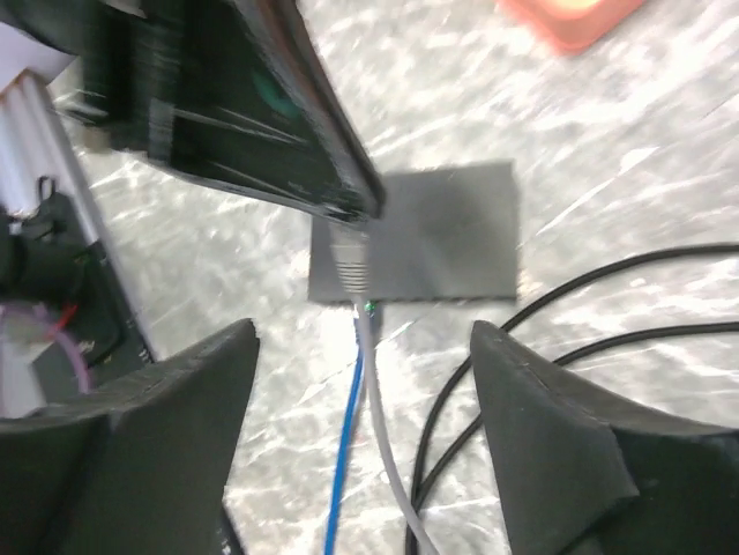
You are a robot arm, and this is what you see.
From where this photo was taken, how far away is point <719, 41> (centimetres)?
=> It's about 32.4 centimetres away.
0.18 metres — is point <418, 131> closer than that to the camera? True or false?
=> false
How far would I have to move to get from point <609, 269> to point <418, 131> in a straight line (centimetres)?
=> Somewhere around 18.7 centimetres.
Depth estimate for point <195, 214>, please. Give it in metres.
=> 0.442 metres, roughly.
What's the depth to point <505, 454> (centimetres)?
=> Roughly 10.9 centimetres.
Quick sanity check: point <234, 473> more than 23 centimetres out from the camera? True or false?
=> true
